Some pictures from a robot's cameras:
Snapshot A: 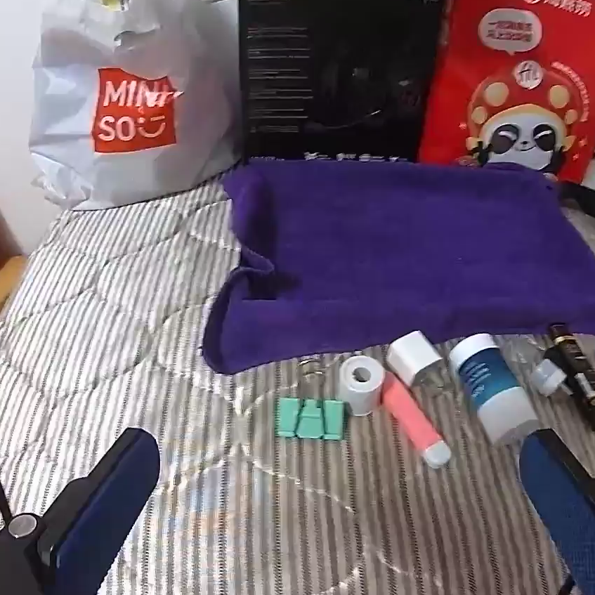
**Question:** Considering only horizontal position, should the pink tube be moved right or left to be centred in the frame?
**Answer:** left

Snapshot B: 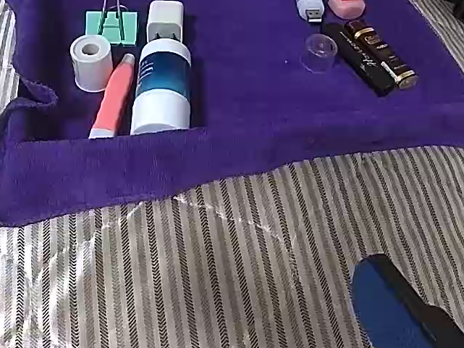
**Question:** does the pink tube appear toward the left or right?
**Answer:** left

